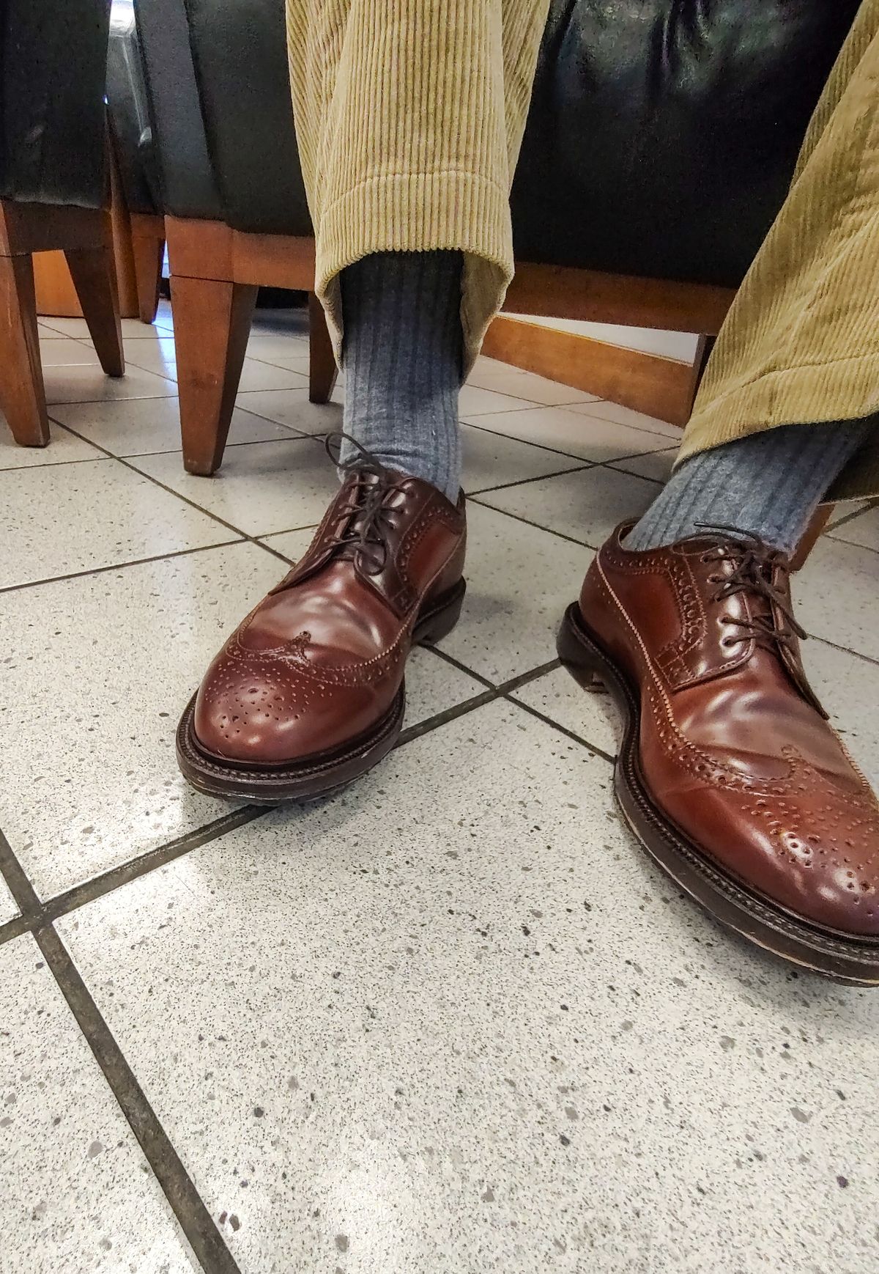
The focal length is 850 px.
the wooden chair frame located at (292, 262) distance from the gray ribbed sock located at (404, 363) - 28 cm.
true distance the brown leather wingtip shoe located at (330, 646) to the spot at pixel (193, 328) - 50 cm.
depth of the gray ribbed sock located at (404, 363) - 56 cm.
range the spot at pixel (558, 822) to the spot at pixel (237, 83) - 63 cm.
